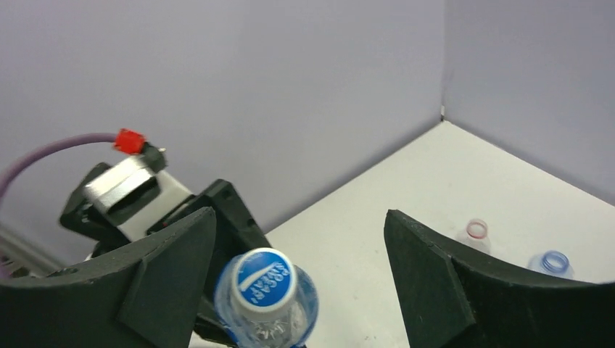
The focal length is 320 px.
Q: To grasp the blue cap located at (263, 271), what opening width is needed?
A) 3.8 cm
B) 2.6 cm
A: A)
Q: distance the blue cap located at (263, 271) and the bottle located at (265, 297)
A: 1.5 cm.
Q: How far does the camera sit from the blue cap located at (263, 271)?
A) 10.6 cm
B) 18.8 cm
C) 33.4 cm
D) 6.0 cm
A: B)
